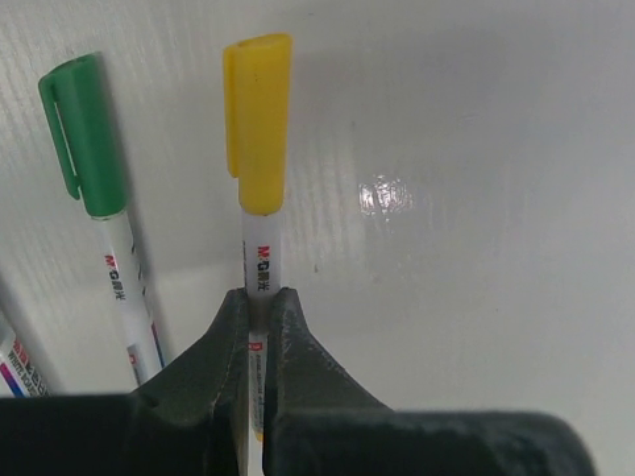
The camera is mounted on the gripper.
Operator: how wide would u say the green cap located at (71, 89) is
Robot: 1.5 cm
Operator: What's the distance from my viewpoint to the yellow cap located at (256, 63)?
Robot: 10.9 cm
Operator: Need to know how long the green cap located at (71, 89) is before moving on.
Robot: 4.1 cm
